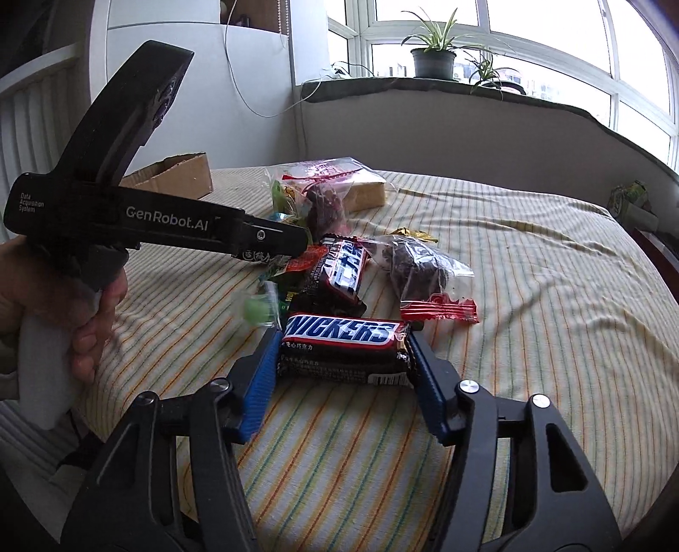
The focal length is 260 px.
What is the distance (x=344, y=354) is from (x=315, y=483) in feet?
0.18

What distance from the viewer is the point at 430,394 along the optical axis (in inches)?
3.00

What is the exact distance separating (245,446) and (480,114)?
80.7 centimetres

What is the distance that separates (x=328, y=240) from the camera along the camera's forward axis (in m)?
0.17

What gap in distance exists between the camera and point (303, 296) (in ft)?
0.44

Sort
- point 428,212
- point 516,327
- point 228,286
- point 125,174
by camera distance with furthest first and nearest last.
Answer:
1. point 125,174
2. point 428,212
3. point 228,286
4. point 516,327

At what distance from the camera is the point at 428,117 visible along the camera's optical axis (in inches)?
24.55

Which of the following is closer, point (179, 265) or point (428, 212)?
point (179, 265)

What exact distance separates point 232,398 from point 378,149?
794 millimetres

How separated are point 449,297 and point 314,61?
1.03 metres

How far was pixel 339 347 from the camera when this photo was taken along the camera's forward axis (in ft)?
0.34

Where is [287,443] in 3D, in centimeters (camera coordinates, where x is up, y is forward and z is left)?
(-7.0, 8.6, 2.1)

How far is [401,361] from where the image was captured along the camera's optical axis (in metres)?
0.10

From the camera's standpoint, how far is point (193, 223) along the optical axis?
0.09m

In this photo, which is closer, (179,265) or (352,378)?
(352,378)

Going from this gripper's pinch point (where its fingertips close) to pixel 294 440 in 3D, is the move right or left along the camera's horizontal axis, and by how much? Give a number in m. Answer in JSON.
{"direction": "left", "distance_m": 0.019}

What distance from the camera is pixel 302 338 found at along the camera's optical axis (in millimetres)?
106

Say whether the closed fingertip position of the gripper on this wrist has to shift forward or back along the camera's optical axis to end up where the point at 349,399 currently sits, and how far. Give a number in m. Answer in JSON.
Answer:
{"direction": "back", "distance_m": 0.027}

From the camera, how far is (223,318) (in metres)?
0.14

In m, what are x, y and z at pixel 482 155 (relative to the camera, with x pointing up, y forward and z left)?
(0.322, 0.615, -0.404)

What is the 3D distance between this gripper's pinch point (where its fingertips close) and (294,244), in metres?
0.06

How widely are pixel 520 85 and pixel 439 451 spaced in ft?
4.50

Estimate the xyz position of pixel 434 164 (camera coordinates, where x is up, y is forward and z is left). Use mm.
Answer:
(304, 693, -275)

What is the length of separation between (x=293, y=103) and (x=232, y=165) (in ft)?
1.11

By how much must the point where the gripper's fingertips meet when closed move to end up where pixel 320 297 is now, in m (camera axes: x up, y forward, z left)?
(0.021, 0.005, 0.011)

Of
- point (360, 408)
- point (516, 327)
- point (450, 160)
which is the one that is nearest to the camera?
point (360, 408)

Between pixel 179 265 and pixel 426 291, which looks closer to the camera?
pixel 426 291
